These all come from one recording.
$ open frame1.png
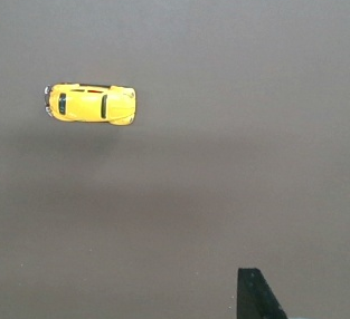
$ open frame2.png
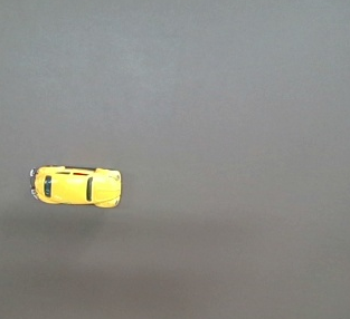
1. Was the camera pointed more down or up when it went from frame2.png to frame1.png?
Down
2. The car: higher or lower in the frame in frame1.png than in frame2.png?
Higher
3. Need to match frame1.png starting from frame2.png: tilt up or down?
Down
